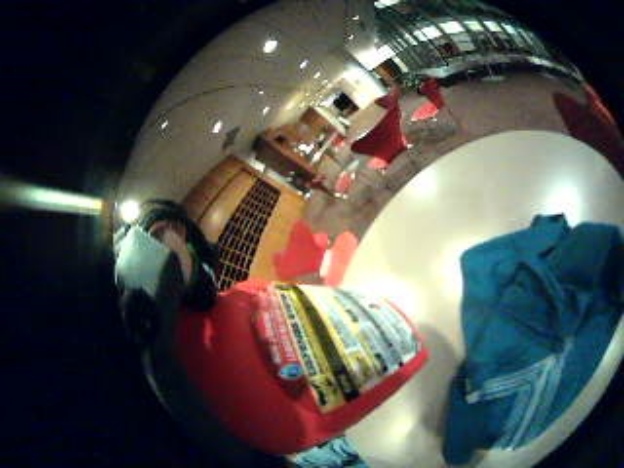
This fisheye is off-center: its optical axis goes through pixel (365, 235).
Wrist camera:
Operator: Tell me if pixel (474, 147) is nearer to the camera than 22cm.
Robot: No.
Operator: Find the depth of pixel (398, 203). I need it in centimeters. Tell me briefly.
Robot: Its depth is about 47.6cm.
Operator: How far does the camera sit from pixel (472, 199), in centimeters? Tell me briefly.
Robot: The camera is 30.6cm from pixel (472, 199).
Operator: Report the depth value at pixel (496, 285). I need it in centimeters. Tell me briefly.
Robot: Estimated at 18.0cm.
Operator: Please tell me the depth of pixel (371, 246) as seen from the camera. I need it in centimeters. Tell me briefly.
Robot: That's 49.8cm.
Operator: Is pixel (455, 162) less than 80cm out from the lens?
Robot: Yes.
